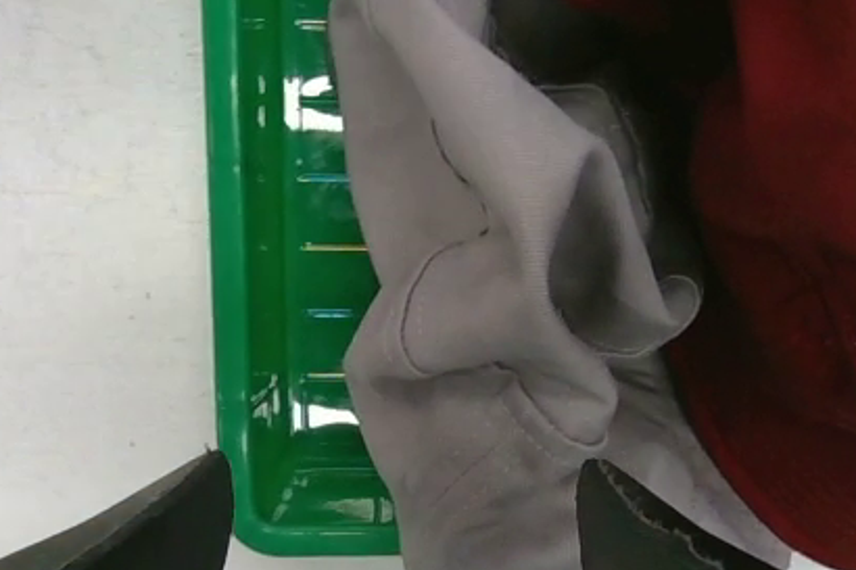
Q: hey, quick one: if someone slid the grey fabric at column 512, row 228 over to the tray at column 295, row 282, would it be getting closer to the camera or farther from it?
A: farther
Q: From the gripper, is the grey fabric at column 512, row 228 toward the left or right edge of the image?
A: right
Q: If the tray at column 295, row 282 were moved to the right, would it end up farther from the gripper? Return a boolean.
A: false
